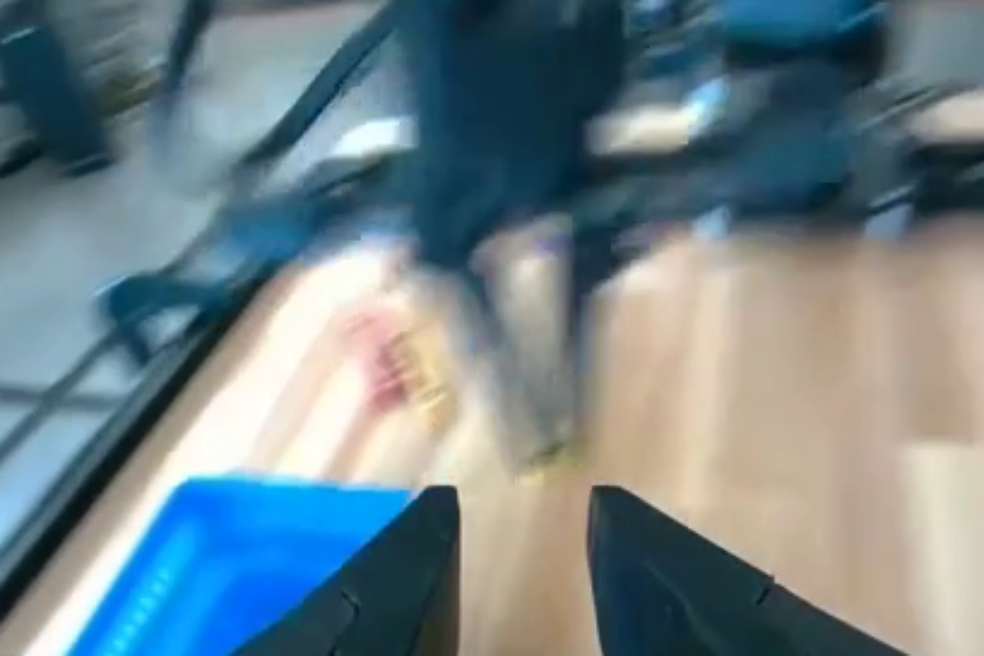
The blue basket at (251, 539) sits two hundred seventy-three millimetres from the gripper's fingertips.
